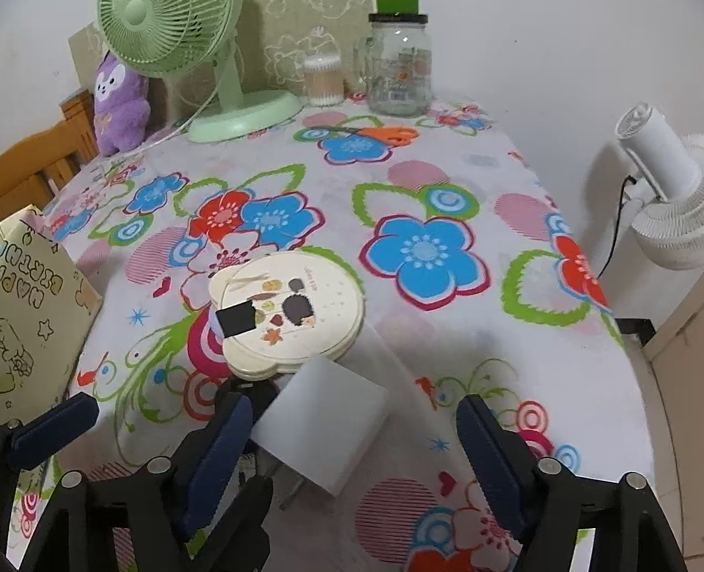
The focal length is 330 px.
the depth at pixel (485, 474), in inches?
3.0 inches

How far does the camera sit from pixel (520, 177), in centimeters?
27.1 centimeters

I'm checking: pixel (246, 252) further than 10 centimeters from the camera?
Yes

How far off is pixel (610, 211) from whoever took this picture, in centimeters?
57.3 centimeters

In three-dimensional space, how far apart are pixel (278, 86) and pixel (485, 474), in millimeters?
589 millimeters

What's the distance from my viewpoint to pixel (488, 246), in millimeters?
207 millimeters

